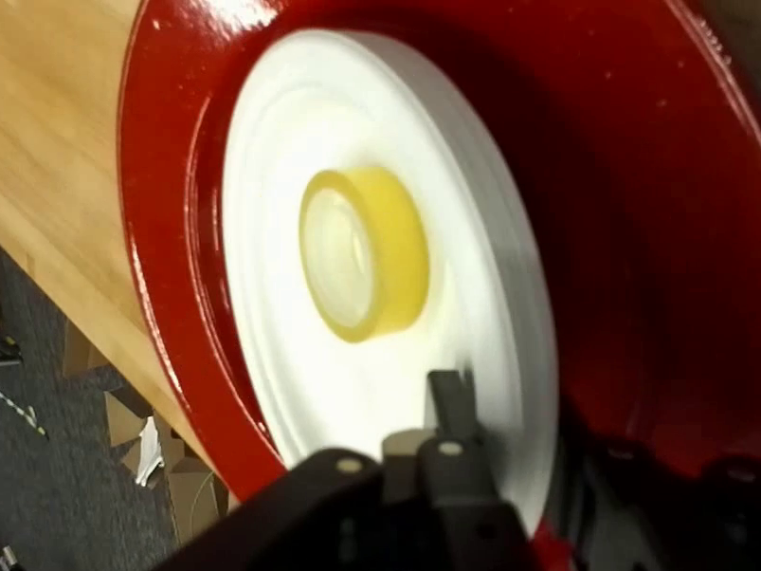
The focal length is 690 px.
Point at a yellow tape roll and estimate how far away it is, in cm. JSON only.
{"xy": [365, 264], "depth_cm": 18.3}
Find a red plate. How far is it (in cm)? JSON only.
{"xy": [618, 112], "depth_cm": 15.0}
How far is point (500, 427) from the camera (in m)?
0.142
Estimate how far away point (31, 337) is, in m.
3.378
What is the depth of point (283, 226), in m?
0.221
